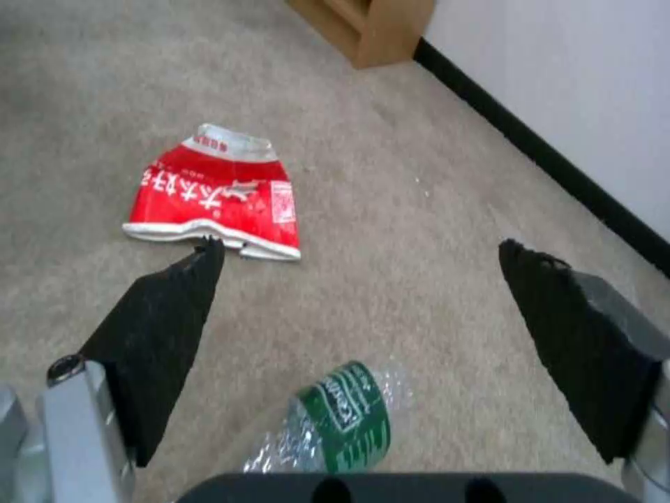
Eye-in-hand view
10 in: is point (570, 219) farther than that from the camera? yes
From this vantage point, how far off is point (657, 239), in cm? 78.7 cm
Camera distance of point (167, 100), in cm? 43.6 cm
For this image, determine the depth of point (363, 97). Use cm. 69.1 cm
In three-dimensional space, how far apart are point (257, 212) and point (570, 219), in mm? 738 mm
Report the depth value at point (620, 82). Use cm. 74.2 cm
